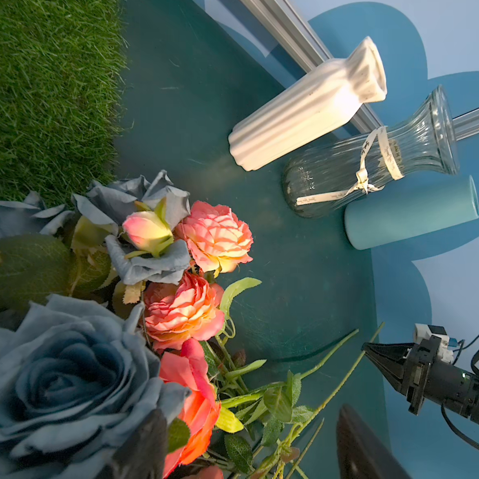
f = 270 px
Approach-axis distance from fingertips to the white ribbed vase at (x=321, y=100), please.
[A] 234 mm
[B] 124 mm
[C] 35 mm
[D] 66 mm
[A]

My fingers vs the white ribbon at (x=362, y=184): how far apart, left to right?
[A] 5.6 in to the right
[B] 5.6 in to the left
[A]

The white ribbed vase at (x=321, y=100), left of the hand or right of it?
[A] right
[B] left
[A]

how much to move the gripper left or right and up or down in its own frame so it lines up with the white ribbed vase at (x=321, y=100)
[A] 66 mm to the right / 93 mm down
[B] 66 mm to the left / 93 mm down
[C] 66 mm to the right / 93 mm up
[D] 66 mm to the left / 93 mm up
[C]

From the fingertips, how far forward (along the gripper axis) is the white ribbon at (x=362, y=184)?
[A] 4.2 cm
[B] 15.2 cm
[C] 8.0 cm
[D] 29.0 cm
[D]

